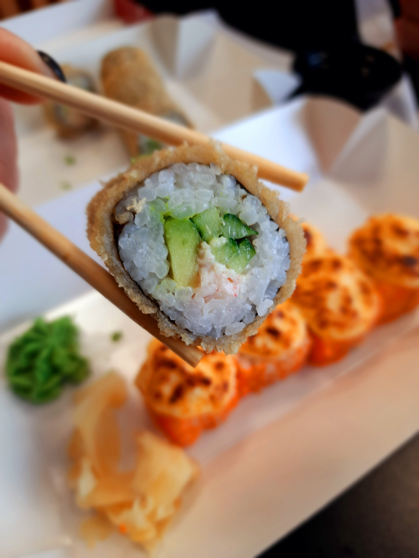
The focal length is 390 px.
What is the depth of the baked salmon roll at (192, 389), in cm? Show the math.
Edge pixels: (154, 339), (186, 445)
Physical size ≈ 5.7 cm
Apparent size = √((186 − 154)² + (445 − 339)²) = 111 px
Depth = focal length × physical size / apparent size = 390 × 5.7 / 111 = 20.0 cm
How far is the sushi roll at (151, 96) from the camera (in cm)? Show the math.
Edge pixels: (103, 58), (161, 147)
Physical size ≈ 9.2 cm
Apparent size = √((161 − 103)² + (147 − 58)²) = 106 px
Depth = focal length × physical size / apparent size = 390 × 9.2 / 106 = 33.8 cm
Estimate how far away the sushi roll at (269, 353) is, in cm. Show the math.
Edge pixels: (305, 321), (239, 388)
Physical size ≈ 5.2 cm
Apparent size = √((305 − 239)² + (388 − 321)²) = 94 px
Depth = focal length × physical size / apparent size = 390 × 5.2 / 94 = 21.6 cm
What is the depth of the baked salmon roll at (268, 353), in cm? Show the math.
Edge pixels: (304, 319), (239, 389)
Physical size ≈ 5.2 cm
Apparent size = √((304 − 239)² + (389 − 319)²) = 96 px
Depth = focal length × physical size / apparent size = 390 × 5.2 / 96 = 21.1 cm
